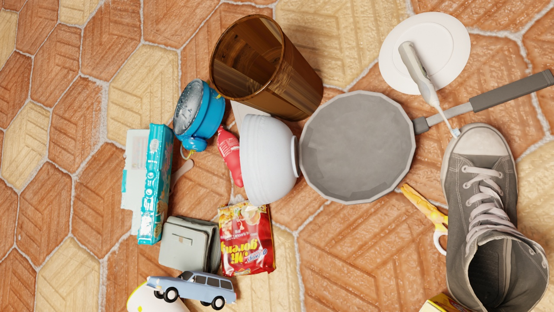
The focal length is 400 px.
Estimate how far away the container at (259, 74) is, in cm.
64.4
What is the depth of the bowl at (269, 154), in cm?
63.7
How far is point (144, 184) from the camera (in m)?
0.760
